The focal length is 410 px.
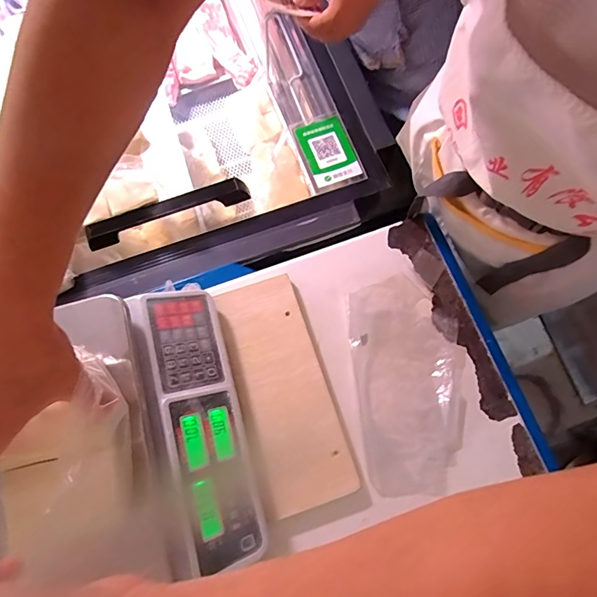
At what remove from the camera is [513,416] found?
55.2 cm

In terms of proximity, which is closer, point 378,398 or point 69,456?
point 69,456

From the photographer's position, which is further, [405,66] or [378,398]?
[405,66]

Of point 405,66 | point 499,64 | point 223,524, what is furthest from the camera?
point 405,66

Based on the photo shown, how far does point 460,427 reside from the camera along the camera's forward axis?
1.792 ft

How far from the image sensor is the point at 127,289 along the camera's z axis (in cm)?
63.9

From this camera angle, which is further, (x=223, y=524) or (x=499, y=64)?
(x=223, y=524)

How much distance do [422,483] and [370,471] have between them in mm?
70

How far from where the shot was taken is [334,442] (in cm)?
52.6

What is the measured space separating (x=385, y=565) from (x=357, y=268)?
459 millimetres

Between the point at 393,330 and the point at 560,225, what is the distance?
245mm

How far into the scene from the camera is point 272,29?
3.059 ft

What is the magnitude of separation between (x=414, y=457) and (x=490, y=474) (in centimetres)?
10.1

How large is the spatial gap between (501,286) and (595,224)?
0.870 feet

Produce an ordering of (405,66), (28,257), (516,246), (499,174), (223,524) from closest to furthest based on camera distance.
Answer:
(28,257)
(499,174)
(223,524)
(516,246)
(405,66)

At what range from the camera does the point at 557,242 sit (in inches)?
18.66

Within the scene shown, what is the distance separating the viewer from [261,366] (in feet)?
1.791

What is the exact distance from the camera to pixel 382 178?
2.298 feet

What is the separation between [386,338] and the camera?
1.886 feet

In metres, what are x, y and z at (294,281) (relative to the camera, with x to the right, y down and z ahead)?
(-0.006, -0.025, 0.599)

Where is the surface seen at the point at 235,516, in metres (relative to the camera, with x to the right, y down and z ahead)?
(-0.070, 0.243, 0.456)

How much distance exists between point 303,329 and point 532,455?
1.125ft

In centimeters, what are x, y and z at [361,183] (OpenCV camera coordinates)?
(10.9, -19.7, 70.2)
